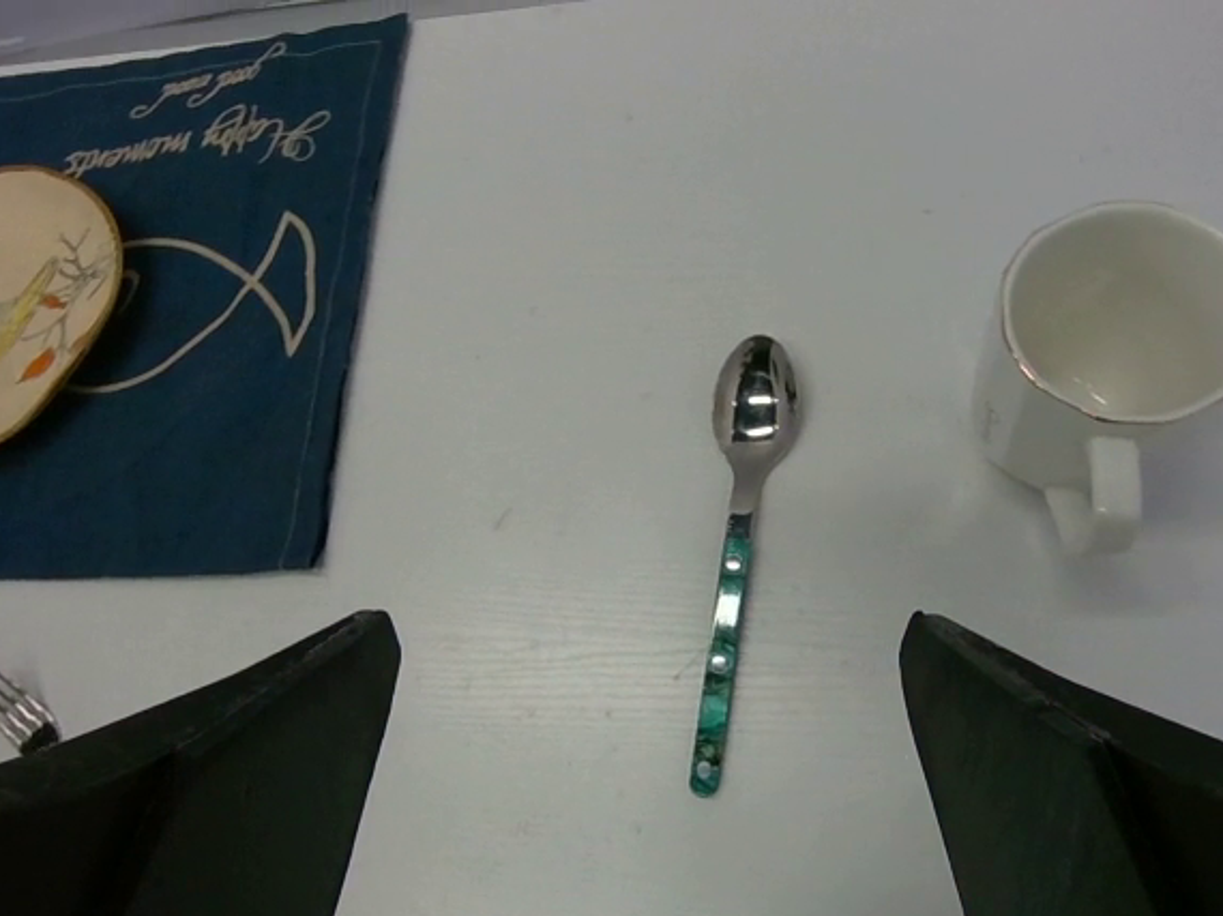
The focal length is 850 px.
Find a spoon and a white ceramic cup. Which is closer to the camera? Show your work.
Spoon: pixel (758, 391), depth ≈ 39.4 cm
White ceramic cup: pixel (1129, 322), depth ≈ 32.3 cm
Comparison: 32.3 < 39.4
Closer to the camera: white ceramic cup
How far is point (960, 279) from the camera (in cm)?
41.7
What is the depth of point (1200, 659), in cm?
34.6
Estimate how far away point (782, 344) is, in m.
0.425
